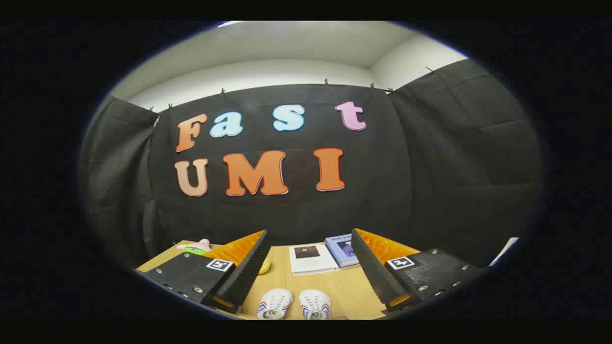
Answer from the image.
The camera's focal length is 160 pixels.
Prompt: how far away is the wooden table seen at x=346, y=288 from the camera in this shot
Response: It's 0.394 m away.

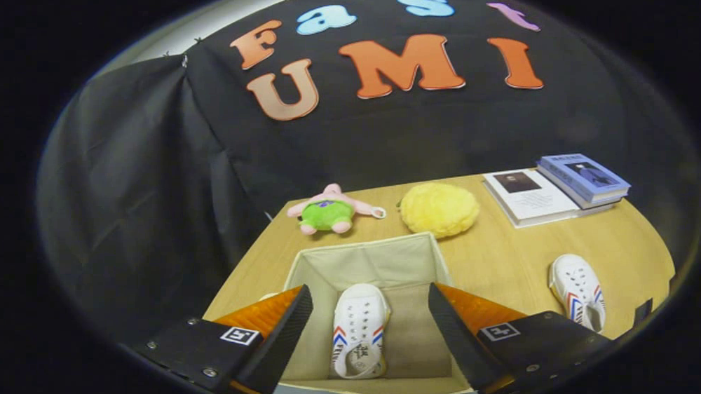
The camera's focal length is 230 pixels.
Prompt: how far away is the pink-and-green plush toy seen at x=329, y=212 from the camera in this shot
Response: It's 0.543 m away.

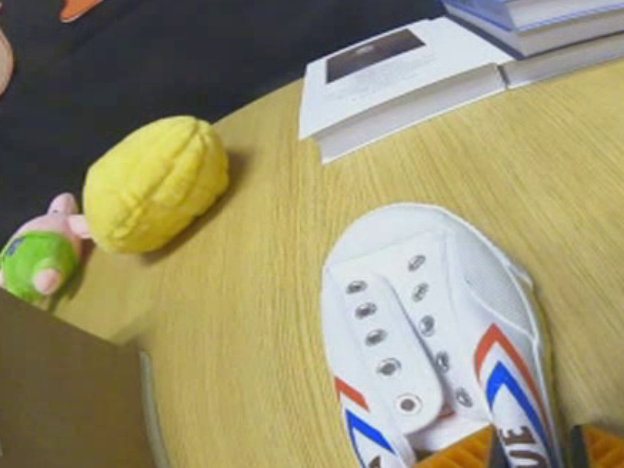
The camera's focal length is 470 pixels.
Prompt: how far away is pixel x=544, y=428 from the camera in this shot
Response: It's 0.112 m away.

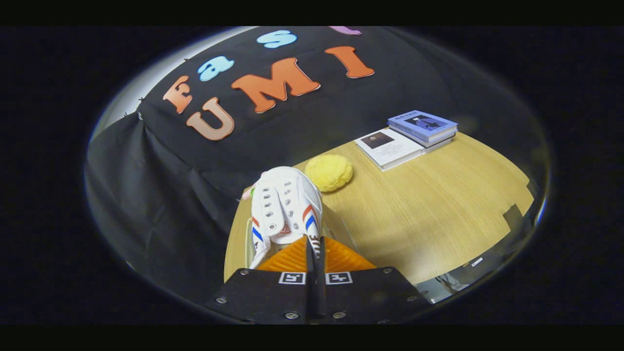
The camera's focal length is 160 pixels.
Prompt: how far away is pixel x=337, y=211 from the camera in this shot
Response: It's 0.450 m away.

